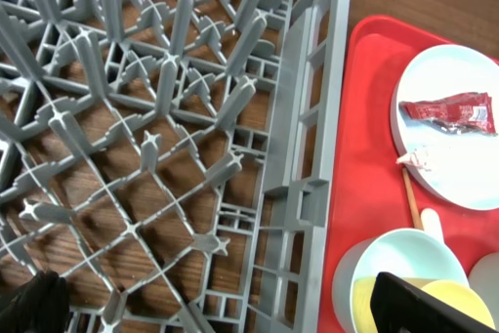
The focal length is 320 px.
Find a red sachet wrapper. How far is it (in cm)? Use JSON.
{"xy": [459, 112], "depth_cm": 34.0}
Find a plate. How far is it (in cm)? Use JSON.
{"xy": [480, 182], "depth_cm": 34.9}
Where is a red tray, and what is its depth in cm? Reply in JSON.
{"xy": [370, 211], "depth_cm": 31.4}
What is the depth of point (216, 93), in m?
0.290
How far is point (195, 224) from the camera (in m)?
0.269
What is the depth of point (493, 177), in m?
0.353
